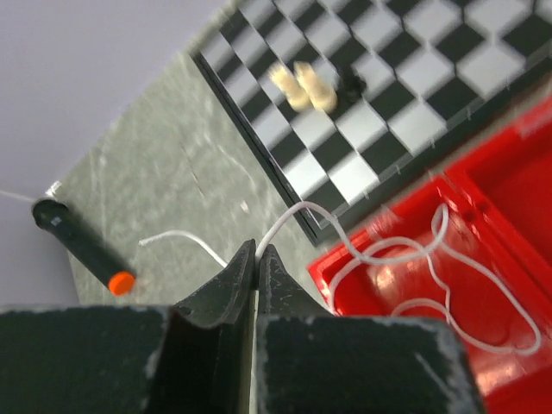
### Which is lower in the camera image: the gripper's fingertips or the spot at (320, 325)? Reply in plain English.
The spot at (320, 325) is lower in the camera image.

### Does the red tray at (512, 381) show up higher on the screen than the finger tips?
No.

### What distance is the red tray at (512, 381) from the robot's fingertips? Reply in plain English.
The red tray at (512, 381) lies roughly 0.239 m from the fingertips.

